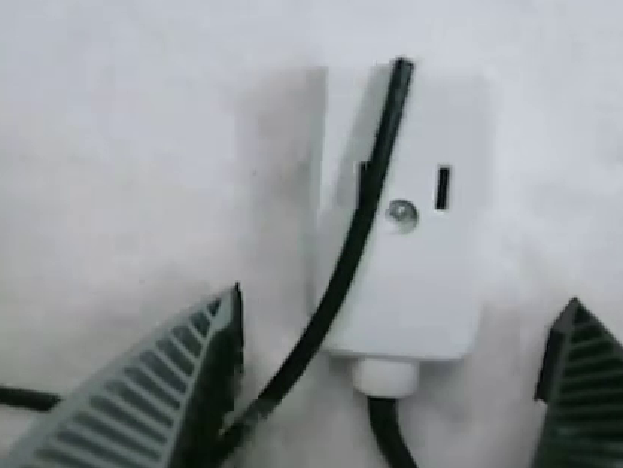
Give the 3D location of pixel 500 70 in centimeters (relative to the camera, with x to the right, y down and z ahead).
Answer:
(3.5, -3.0, 12.5)

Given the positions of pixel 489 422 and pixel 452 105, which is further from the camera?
pixel 489 422

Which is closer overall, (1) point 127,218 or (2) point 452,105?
(2) point 452,105

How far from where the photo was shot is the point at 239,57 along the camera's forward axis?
12.7cm

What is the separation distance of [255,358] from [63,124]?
0.060 meters

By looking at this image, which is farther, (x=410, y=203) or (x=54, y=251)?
(x=54, y=251)

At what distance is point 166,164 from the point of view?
131 millimetres

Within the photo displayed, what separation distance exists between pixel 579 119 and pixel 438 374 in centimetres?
5.5

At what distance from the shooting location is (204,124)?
0.130 meters

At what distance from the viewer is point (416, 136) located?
0.368ft

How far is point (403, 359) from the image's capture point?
119mm

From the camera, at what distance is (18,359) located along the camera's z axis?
139mm

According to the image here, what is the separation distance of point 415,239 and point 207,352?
3.8 cm

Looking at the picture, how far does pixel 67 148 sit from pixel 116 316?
35mm

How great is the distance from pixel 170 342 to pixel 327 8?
67mm

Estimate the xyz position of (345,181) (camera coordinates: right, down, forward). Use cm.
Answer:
(0.6, -0.9, 11.8)

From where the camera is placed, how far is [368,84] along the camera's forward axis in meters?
0.117

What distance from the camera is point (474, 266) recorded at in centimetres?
11.4

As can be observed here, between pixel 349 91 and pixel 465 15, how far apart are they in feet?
0.090

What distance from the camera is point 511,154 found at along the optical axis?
0.127 m

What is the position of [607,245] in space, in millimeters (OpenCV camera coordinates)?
(55, 2, 128)
